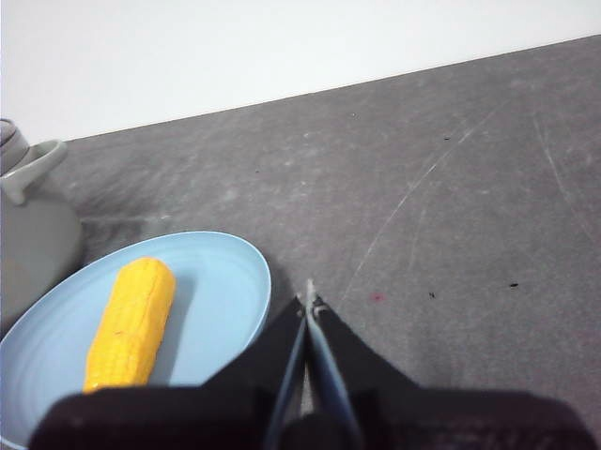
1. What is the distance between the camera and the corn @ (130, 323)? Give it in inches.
10.7 inches
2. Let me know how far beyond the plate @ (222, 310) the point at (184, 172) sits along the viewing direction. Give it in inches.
10.0 inches
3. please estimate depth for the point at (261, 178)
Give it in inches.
19.7 inches
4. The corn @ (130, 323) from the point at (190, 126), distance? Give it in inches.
20.9 inches
